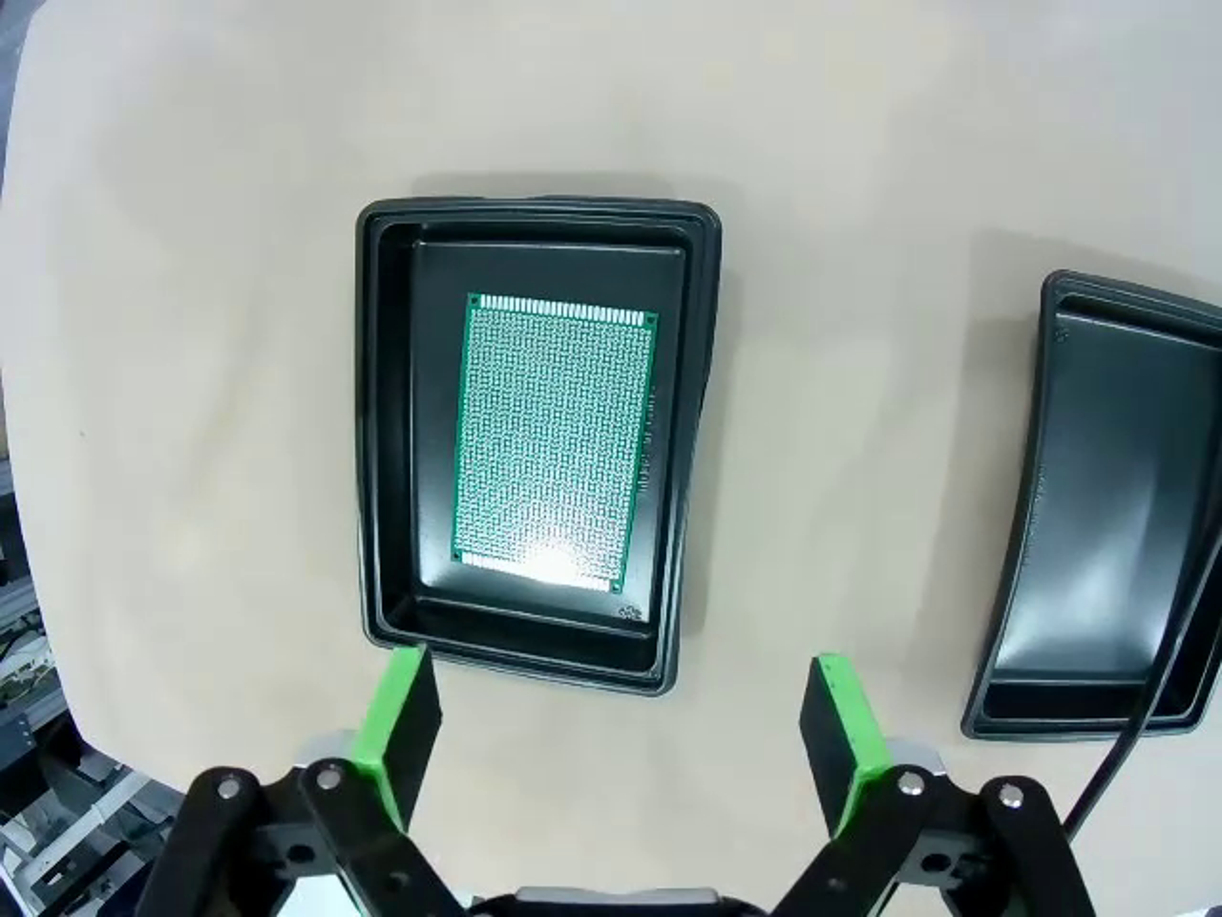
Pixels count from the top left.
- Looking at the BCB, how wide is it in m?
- 0.082 meters
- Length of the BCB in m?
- 0.120 meters
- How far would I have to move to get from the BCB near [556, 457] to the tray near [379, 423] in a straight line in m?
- 0.075 meters
